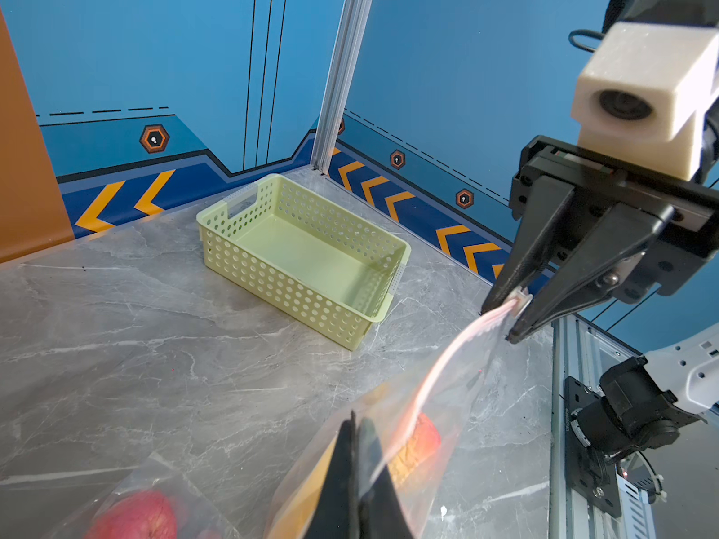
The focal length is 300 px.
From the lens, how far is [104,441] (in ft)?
0.961

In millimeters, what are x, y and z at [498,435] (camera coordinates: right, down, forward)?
(199, 222, 435)

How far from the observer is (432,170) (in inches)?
29.71

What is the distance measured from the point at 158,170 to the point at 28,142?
164 millimetres

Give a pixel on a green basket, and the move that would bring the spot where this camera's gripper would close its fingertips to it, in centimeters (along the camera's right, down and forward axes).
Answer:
(307, 252), offset (-10.0, -8.0, 47.8)

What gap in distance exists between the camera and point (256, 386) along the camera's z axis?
1.232 feet

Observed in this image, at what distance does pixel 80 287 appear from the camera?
0.389 meters

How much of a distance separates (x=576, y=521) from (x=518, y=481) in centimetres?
7.9

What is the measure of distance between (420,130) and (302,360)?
582mm

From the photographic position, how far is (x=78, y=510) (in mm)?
257

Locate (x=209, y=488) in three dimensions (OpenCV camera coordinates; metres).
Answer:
(-0.144, 0.197, 0.294)

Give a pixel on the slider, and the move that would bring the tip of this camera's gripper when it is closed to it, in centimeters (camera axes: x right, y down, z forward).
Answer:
[520, 298], offset (8.8, -3.4, 7.0)

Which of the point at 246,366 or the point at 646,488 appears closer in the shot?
the point at 246,366

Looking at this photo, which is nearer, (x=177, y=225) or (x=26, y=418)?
(x=26, y=418)

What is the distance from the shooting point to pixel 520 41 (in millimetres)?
572

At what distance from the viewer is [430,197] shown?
2.572ft

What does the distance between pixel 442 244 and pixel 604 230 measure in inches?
26.49

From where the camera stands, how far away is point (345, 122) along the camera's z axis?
82.1 centimetres

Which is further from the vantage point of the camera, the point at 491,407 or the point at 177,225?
the point at 177,225
